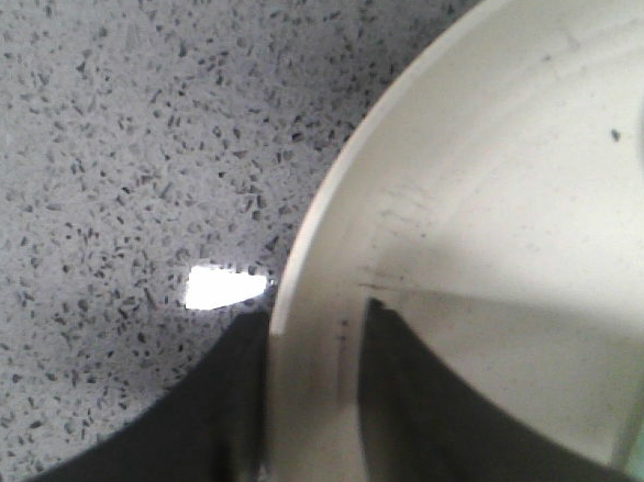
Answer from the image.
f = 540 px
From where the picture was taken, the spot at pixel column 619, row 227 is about 0.123 m away.
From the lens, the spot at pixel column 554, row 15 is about 0.114 m away.
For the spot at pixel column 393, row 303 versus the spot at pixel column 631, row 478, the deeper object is the spot at pixel column 393, row 303.
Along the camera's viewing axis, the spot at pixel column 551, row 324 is 0.127 m out.
